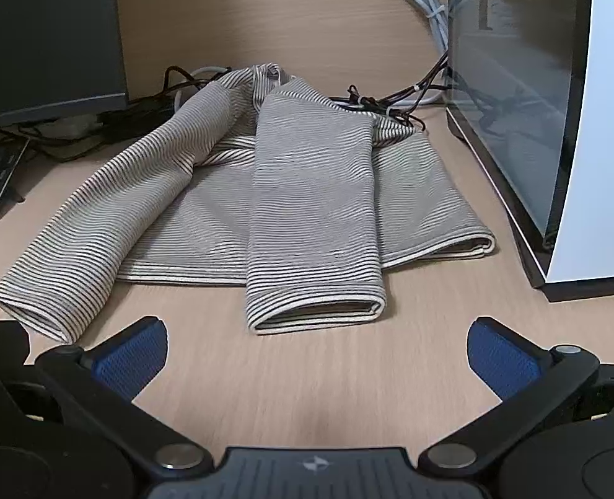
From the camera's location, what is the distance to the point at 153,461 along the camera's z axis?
0.058m

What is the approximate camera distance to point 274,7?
571 mm

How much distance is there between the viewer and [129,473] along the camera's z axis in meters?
0.054

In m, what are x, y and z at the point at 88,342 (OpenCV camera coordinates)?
(-0.152, 0.067, 0.296)

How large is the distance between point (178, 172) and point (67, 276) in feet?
0.568

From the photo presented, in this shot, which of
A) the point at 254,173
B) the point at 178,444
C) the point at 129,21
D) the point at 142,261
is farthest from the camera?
the point at 129,21

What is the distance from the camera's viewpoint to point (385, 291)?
0.322 metres

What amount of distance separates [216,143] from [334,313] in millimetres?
275

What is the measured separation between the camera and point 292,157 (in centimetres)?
45.0

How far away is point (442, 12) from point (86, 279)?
1.703 feet

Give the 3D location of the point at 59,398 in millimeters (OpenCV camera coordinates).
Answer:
(-44, 27, 71)

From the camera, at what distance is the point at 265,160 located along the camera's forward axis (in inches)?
17.95

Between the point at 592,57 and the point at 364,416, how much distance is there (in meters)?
0.228

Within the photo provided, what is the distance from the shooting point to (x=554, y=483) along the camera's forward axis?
0.050 metres

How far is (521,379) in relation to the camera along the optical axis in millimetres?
98

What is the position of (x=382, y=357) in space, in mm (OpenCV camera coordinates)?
(45, 66, 273)

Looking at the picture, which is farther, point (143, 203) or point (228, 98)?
point (228, 98)

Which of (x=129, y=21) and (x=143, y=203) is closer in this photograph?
(x=143, y=203)

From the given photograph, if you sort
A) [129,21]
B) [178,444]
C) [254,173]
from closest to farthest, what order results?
[178,444] < [254,173] < [129,21]

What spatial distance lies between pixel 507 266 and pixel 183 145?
0.318 metres

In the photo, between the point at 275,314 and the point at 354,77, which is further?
the point at 354,77

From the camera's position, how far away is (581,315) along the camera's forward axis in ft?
0.915

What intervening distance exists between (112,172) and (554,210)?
0.357m
